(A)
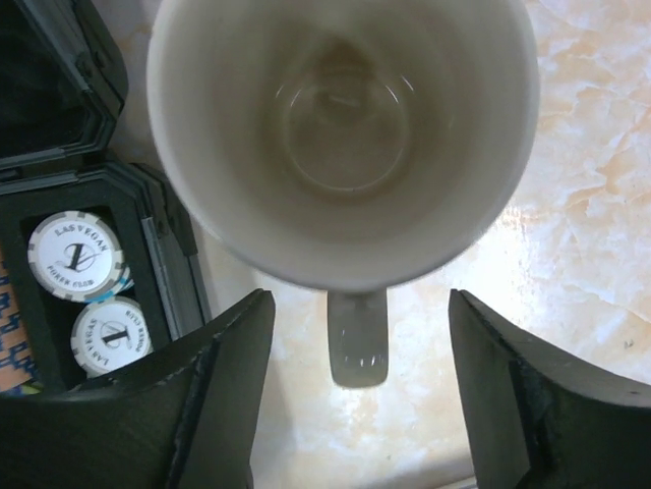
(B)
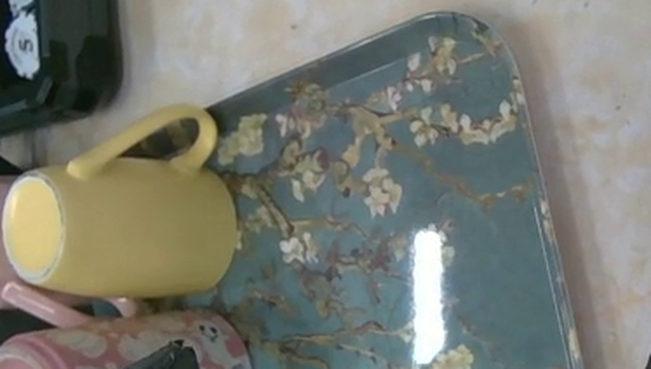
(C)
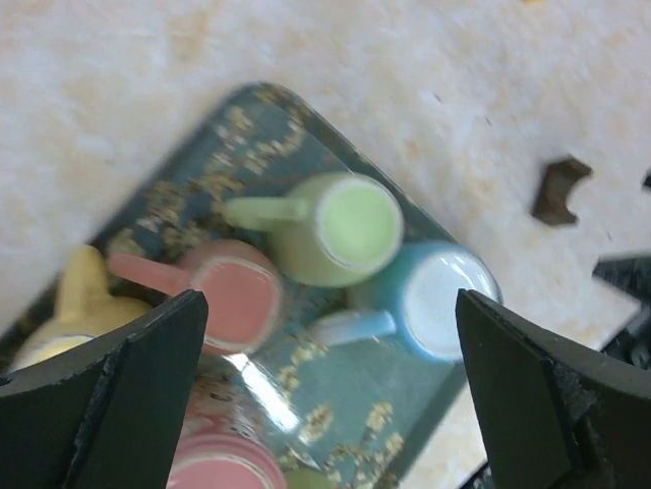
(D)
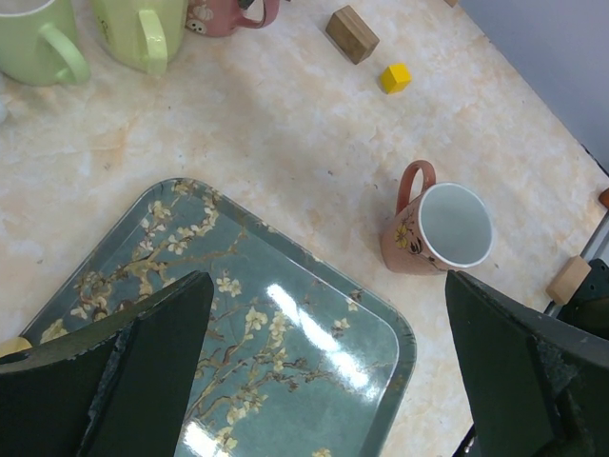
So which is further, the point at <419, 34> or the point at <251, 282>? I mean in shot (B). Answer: The point at <251, 282> is more distant.
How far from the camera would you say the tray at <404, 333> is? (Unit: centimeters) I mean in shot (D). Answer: About 41.7 centimetres.
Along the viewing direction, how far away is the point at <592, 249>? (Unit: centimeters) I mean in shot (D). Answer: The depth is 55.0 centimetres.
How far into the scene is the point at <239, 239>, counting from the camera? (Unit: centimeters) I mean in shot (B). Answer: 45.9 centimetres, roughly.
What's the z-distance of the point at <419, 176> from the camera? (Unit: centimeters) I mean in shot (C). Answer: 39.7 centimetres.
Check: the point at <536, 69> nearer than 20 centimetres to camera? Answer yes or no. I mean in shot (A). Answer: yes
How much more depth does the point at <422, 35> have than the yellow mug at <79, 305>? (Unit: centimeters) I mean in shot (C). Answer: The point at <422, 35> sits 16.6 centimetres further back.
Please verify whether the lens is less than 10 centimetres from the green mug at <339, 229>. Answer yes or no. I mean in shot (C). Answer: no
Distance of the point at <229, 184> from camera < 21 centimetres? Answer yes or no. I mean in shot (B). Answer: no
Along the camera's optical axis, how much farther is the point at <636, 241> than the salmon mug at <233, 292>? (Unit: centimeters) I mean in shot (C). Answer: Roughly 22.2 centimetres farther from the camera.
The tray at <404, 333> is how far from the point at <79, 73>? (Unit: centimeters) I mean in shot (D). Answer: They're about 37.4 centimetres apart.
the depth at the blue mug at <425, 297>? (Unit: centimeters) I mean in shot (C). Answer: I'd estimate 28.9 centimetres.
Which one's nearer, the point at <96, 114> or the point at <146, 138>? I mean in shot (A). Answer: The point at <96, 114> is closer to the camera.
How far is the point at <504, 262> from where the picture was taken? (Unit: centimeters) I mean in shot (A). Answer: Maybe 24.8 centimetres.
